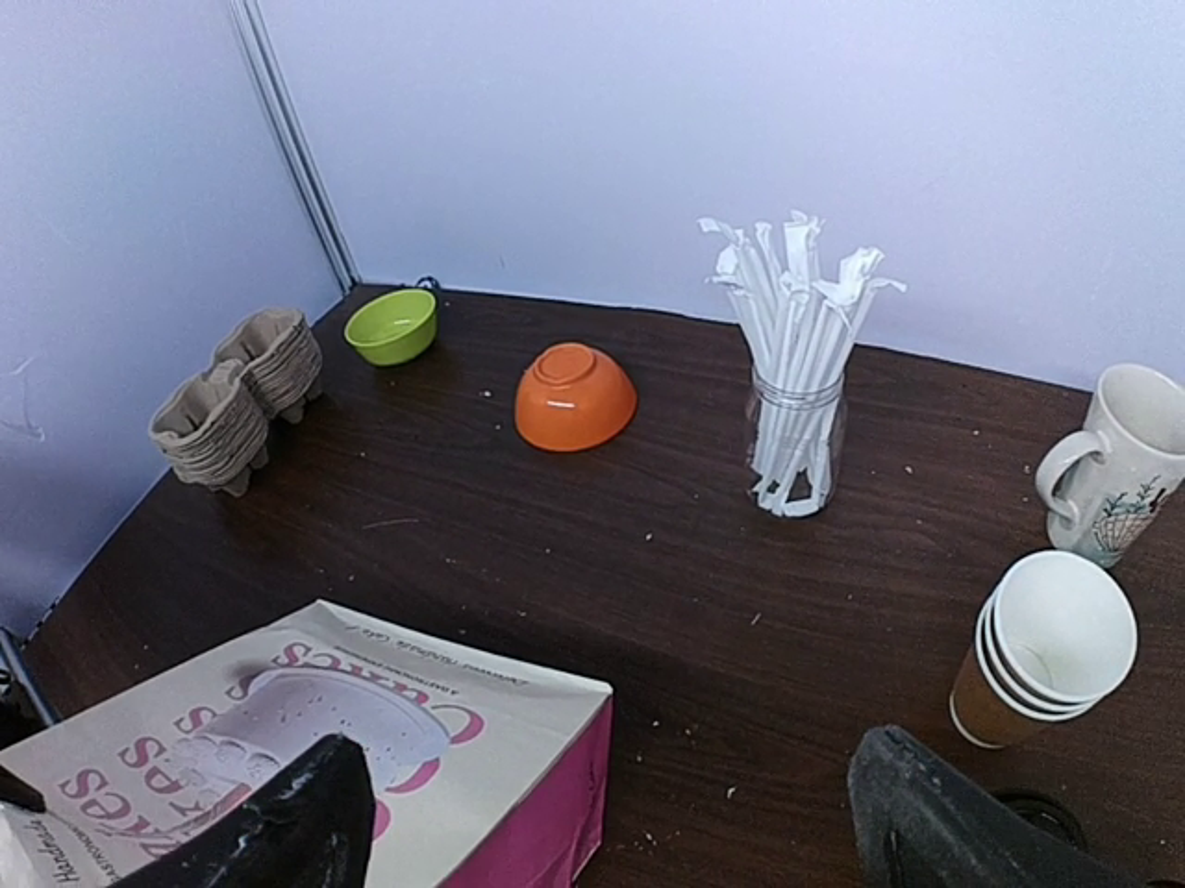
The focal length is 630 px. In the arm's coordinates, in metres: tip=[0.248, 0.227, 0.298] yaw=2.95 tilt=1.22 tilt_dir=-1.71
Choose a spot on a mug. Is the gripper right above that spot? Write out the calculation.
Mug: pixel (1108, 476)
Going straight down, the gripper lands: below the image
Gap right in the image ≈ 0.310 m
Gap up in the image ≈ 0.184 m
Image right, in the arm's axes = (cos(yaw), sin(yaw)) = (cos(2.95), sin(2.95)) = (-0.982, 0.190)
Image up, in the arm's axes = (-sin(yaw), cos(yaw)) = (-0.190, -0.982)
Move = gap right * image right + gap up * image up = 0.310 * (-0.982, 0.190) + 0.184 * (-0.190, -0.982) = (-0.339, -0.122) m
Target = tip + move = (0.248, 0.227) + (-0.339, -0.122) = (-0.091, 0.105) m
Distance to move = sqrt((-0.339)^2 + (-0.122)^2) = 0.360 m
Lined up (within 0.02 m)? 0.360 >= 0.02, so no
